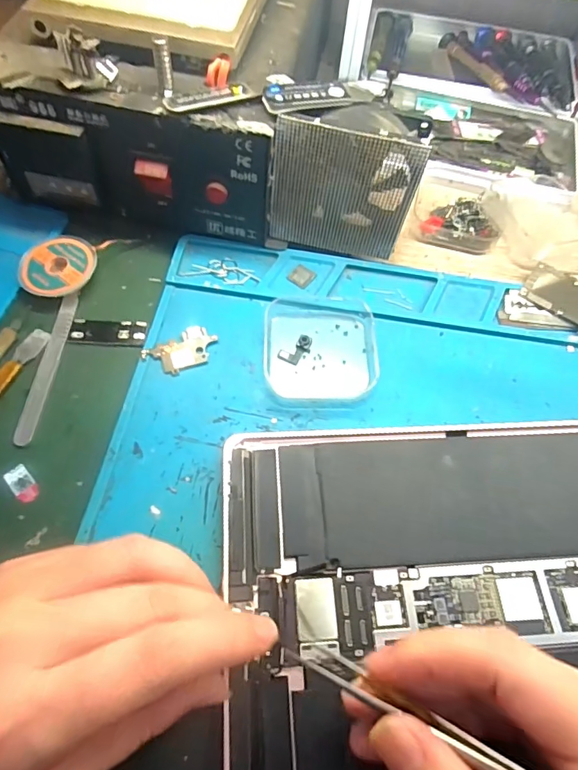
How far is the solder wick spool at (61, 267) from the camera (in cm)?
28.6
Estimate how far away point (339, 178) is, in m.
0.264
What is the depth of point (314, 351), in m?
0.261
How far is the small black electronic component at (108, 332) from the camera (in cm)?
27.5
